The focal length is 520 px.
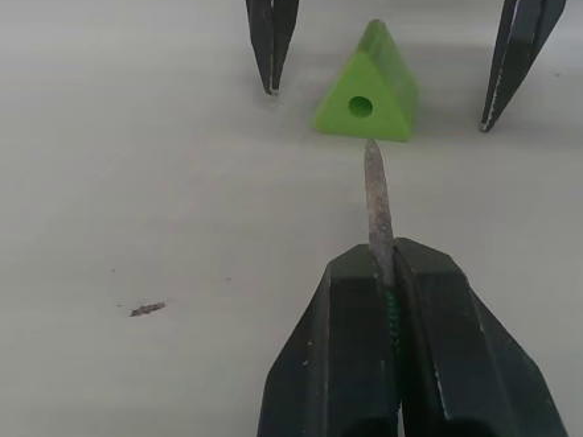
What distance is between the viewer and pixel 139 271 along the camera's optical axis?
138 mm

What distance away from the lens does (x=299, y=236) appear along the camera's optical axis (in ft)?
0.459

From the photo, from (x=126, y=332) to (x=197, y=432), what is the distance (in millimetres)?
32

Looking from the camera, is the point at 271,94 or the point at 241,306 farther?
the point at 271,94

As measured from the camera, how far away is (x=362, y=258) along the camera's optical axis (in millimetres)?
86

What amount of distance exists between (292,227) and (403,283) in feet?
0.216

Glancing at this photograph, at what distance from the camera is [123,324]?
0.126m

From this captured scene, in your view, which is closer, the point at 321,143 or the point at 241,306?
the point at 241,306

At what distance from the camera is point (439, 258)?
0.082 m

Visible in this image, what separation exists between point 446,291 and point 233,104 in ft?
0.474

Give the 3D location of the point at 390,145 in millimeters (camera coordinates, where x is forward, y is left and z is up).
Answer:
(171, -33, 24)

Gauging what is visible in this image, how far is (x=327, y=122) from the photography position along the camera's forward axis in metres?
0.173

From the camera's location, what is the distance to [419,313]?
69 mm

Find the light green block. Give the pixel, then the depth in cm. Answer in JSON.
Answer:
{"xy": [372, 102], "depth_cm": 16.5}

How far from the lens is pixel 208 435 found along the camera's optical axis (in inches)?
4.04

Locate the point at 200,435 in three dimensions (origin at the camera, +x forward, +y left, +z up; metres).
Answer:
(0.103, 0.018, -0.042)

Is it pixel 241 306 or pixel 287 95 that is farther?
pixel 287 95
